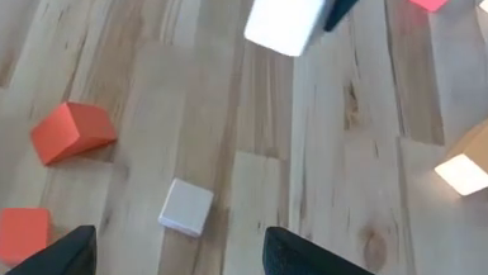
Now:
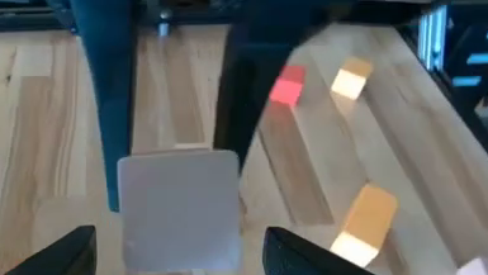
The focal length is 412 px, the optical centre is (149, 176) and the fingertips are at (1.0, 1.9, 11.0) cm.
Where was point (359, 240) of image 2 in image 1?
[474, 165]
